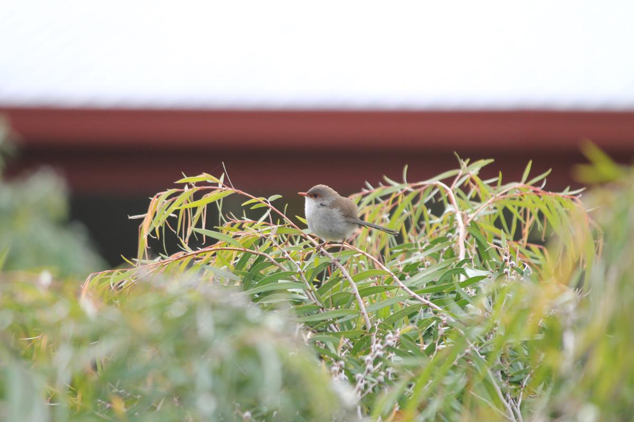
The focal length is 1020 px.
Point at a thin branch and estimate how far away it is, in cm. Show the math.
Pixel: (352, 285)
Edges: (314, 240), (371, 328)
Apparent size = √((371 − 314)² + (328 − 240)²) = 105 px
Real size ≈ 11.2 cm
Distance from the camera = focal length × real size / apparent size = 1020 × 11.2 / 105 = 108.8 cm
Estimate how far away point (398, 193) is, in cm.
134.7
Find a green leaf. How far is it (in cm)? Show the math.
Pixel: (327, 315)
Edges: (295, 320), (357, 310)
Apparent size = √((357 − 295)² + (320 − 310)²) = 63 px
Real size ≈ 6.7 cm
Distance from the camera = focal length × real size / apparent size = 1020 × 6.7 / 63 = 108.5 cm
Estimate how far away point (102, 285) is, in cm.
114.1
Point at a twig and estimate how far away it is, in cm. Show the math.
Pixel: (396, 279)
Edges: (333, 245), (449, 316)
Apparent size = √((449 − 333)² + (316 − 245)²) = 136 px
Real size ≈ 14.5 cm
Distance from the camera = focal length × real size / apparent size = 1020 × 14.5 / 136 = 108.8 cm
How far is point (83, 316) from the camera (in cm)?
90.9
